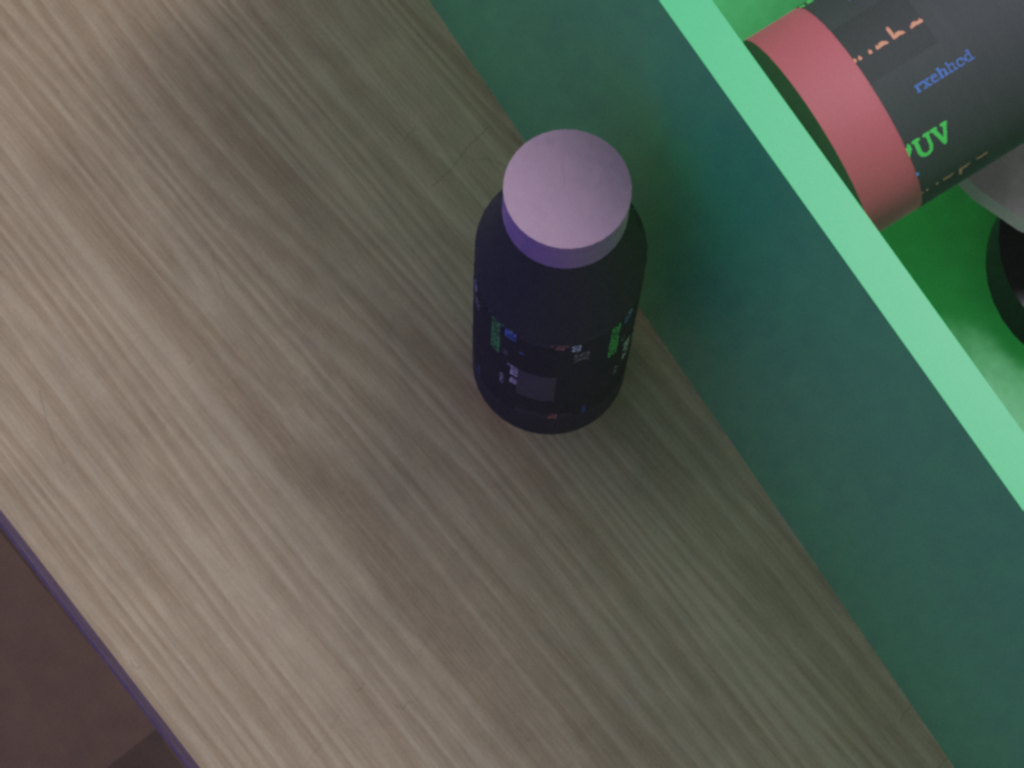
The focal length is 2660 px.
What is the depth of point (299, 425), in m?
0.73
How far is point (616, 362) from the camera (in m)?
0.69
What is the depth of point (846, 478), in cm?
65.1
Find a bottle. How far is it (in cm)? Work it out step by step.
Location: (557, 284)
Edges: (474, 279), (641, 284)
Apparent span = sqrt((641 - 474)**2 + (284 - 279)**2) = 167 px
Actual span ~ 4.1 cm
Distance from the camera = focal length * actual span / apparent span = 2660 * 4.1 / 167 = 65.3 cm
